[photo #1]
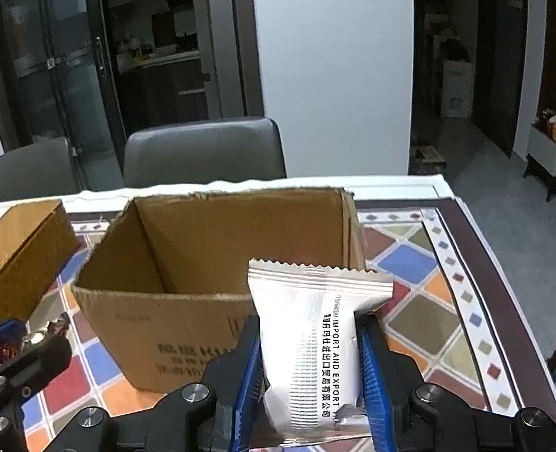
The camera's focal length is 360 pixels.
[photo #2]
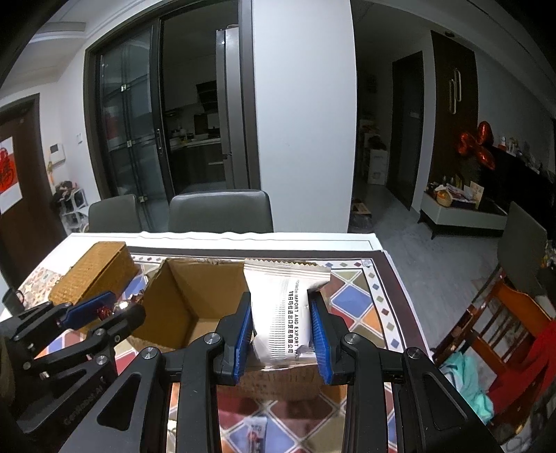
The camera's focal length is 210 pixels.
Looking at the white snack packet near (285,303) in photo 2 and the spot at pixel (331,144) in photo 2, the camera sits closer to the white snack packet near (285,303) in photo 2.
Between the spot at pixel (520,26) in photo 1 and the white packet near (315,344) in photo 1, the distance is 2914 millimeters.
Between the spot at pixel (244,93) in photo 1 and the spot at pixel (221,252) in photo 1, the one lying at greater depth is the spot at pixel (244,93) in photo 1.
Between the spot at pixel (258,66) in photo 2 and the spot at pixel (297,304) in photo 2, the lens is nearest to the spot at pixel (297,304) in photo 2.
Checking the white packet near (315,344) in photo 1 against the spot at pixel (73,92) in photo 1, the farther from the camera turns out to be the spot at pixel (73,92) in photo 1.
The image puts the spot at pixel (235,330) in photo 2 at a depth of 82 millimeters.
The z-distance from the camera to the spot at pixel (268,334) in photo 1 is 102 millimeters.
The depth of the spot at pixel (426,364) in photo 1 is 327 millimeters.
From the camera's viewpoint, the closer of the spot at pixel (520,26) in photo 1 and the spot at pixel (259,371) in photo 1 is the spot at pixel (259,371) in photo 1.
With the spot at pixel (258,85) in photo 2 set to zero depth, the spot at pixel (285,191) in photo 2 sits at 356 millimeters.
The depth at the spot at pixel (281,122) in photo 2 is 1115 millimeters.
